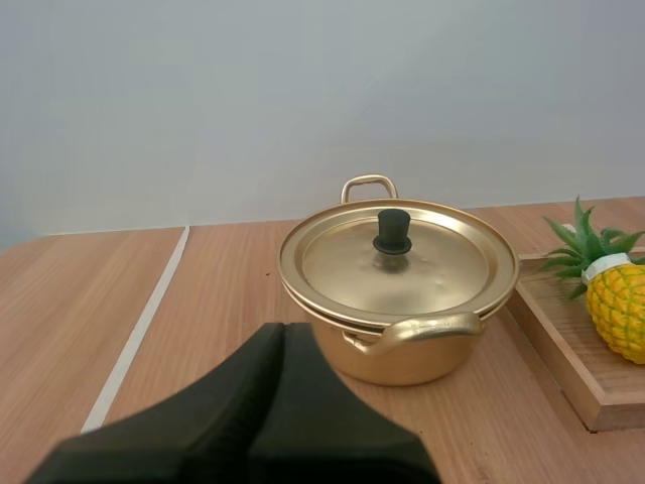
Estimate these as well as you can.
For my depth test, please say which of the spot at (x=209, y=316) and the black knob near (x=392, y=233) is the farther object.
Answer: spot at (x=209, y=316)
